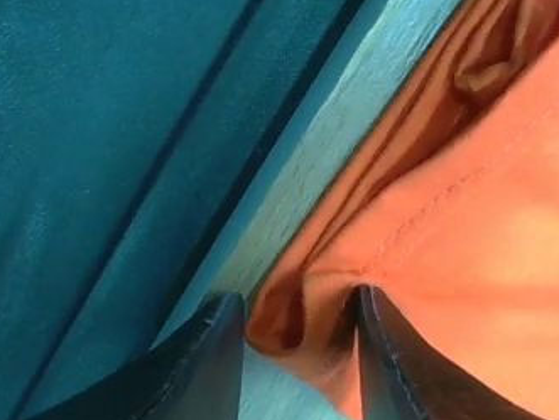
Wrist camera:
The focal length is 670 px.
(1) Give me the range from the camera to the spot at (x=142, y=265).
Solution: The camera is 14.5 centimetres from the spot at (x=142, y=265).
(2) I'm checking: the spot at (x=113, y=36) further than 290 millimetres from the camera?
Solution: No.
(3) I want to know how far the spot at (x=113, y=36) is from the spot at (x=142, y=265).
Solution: That's roughly 4.8 centimetres.
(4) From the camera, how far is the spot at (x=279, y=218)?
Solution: 14.8 centimetres.
